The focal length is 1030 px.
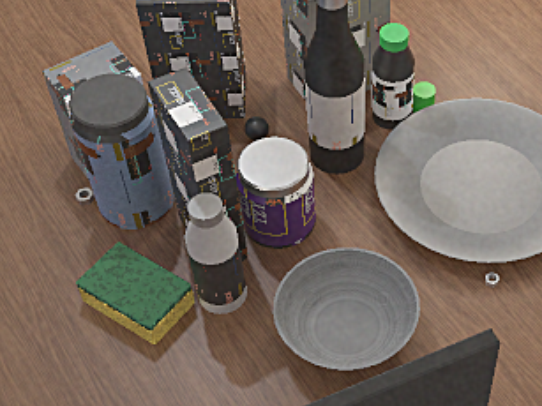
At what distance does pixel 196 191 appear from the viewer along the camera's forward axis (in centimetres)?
94.9

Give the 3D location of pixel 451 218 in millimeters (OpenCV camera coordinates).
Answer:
(187, 15, 1061)

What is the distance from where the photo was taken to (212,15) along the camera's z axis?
1.06 metres

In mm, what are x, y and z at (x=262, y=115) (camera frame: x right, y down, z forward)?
(-9, -98, 1179)

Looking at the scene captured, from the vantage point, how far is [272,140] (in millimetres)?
1023

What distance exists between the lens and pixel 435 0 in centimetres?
128.7

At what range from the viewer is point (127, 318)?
98.9cm

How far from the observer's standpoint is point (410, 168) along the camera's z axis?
1103 mm

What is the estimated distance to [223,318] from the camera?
3.309ft

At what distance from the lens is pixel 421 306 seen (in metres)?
1.00

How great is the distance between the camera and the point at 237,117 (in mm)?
1176

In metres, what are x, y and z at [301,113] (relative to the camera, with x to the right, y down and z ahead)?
(0.035, -0.101, 1.177)
